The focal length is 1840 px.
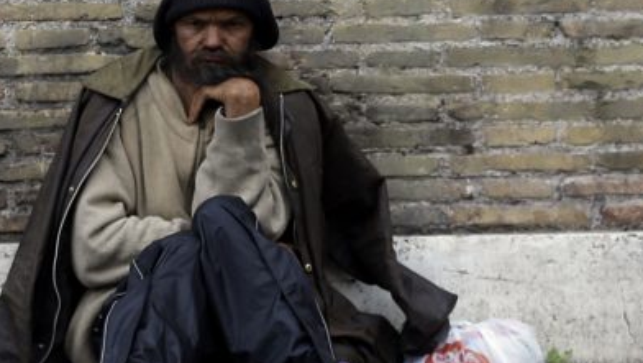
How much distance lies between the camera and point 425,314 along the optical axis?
603 centimetres

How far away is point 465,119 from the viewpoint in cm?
632

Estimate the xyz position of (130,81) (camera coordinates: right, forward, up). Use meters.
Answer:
(-0.62, 6.00, 0.33)

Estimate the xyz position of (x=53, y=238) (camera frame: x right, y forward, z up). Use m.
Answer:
(-0.86, 5.89, -0.18)

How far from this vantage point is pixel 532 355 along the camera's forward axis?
6086 millimetres

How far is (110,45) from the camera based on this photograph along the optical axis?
6.23m

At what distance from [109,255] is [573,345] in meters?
1.65

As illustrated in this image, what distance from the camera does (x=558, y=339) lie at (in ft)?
20.7

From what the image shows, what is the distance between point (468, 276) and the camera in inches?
247

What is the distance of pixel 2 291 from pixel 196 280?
2.83 ft

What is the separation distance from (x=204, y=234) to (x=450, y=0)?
1.39m

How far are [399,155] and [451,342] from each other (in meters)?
0.68

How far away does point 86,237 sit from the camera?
5762mm

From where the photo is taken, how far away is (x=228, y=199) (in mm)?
5552

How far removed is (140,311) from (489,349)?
4.34 feet

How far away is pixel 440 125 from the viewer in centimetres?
632

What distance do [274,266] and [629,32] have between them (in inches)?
67.0

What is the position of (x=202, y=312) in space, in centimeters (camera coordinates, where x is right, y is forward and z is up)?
(-35, 539, -38)
